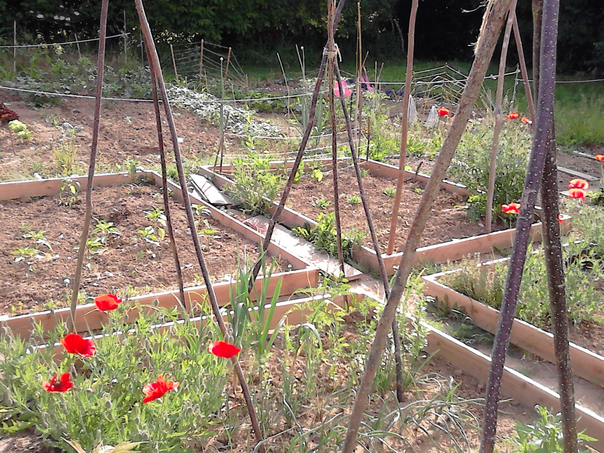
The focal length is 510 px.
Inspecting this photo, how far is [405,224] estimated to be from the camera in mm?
3729

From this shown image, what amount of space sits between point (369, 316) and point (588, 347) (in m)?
1.01

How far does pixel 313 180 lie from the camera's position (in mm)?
4523

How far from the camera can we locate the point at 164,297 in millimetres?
2533

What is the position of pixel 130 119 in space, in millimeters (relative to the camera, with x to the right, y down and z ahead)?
(-2146, -1335, 6418)

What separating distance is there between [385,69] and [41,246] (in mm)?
11517

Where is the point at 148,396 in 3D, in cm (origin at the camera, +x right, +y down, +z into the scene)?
(-38, 43, 129)

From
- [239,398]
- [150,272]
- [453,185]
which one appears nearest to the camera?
[239,398]

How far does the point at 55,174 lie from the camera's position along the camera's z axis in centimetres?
432

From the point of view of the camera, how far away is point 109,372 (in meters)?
1.59

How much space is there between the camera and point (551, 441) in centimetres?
133

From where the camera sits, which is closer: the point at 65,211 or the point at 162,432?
the point at 162,432

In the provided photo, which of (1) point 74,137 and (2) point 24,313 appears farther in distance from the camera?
(1) point 74,137

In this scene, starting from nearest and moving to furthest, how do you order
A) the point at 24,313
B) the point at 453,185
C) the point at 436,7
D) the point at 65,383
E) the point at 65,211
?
the point at 65,383 → the point at 24,313 → the point at 65,211 → the point at 453,185 → the point at 436,7

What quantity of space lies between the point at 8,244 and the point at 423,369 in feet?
8.00

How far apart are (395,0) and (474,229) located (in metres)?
13.2

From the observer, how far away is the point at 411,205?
4047 mm

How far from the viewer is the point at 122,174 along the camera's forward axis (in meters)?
4.15

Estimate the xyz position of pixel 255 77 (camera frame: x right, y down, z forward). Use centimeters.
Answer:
(-99, -319, 1103)

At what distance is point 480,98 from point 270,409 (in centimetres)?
652

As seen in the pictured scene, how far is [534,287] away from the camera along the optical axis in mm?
2496

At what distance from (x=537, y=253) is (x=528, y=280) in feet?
0.62

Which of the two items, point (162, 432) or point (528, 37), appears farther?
point (528, 37)
